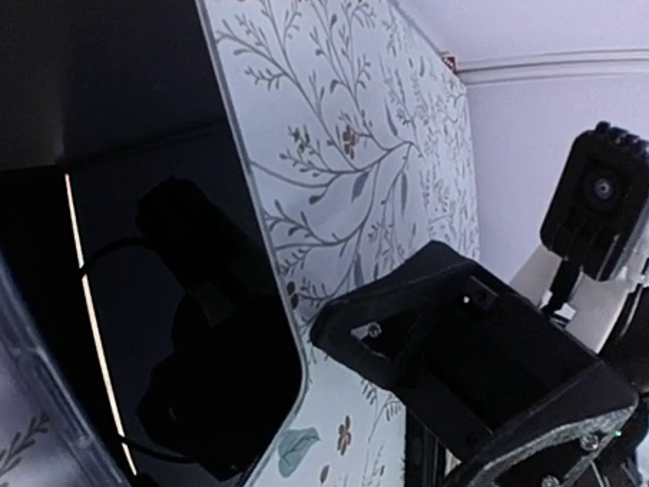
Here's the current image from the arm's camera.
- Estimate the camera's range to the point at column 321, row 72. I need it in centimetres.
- Depth: 19.5 cm.
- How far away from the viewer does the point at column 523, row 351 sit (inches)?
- Looks like 6.9 in.
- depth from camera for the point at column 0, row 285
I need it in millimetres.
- Close to 70 mm.
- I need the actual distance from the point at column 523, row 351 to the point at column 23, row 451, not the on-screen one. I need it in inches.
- ~6.7 in
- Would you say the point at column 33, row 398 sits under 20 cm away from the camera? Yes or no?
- Yes
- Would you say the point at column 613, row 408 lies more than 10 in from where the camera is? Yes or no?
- No
